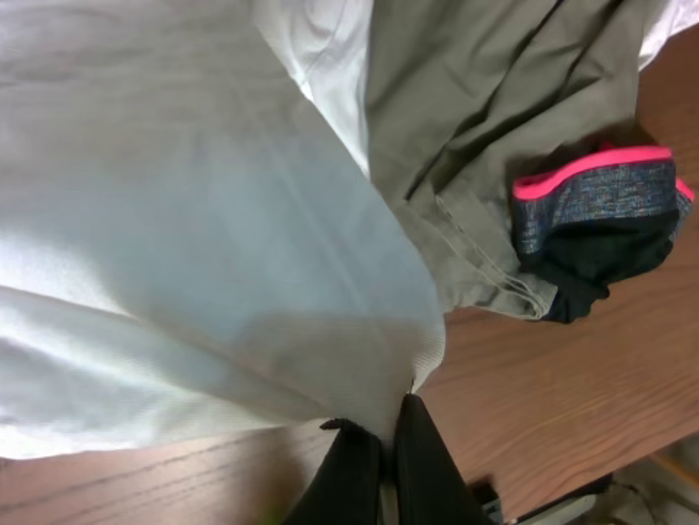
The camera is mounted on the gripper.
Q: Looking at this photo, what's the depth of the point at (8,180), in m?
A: 0.215 metres
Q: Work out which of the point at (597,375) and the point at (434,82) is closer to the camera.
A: the point at (434,82)
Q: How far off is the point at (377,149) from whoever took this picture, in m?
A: 0.294 metres
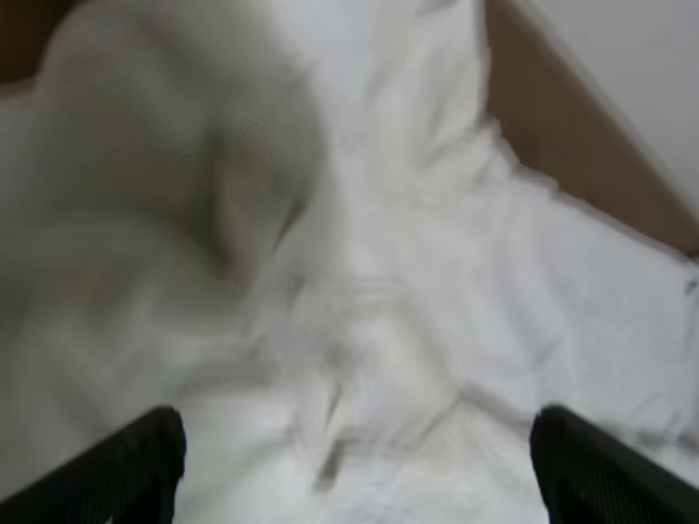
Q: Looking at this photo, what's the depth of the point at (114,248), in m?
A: 0.168 metres
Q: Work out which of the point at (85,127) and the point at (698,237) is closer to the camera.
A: the point at (85,127)
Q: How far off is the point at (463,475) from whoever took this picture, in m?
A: 0.267 metres
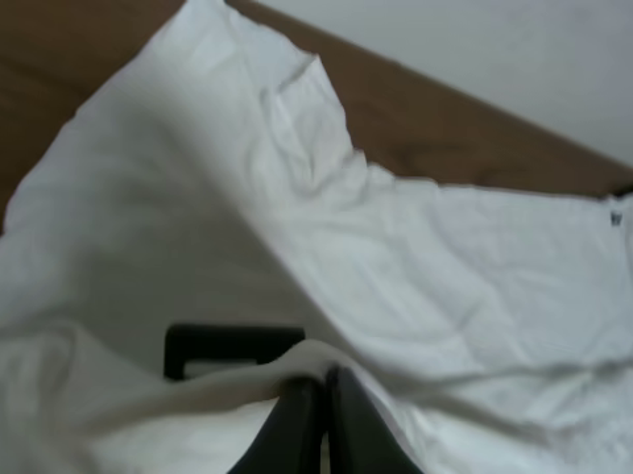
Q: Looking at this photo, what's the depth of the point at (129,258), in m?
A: 0.242 metres
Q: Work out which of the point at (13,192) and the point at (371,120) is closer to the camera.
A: the point at (13,192)
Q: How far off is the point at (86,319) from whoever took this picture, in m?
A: 0.222 metres
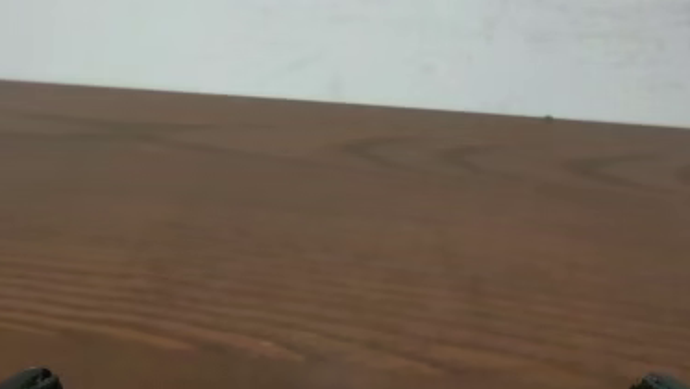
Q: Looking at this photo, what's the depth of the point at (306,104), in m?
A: 0.612 metres
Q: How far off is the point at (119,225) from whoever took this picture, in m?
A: 0.421 metres
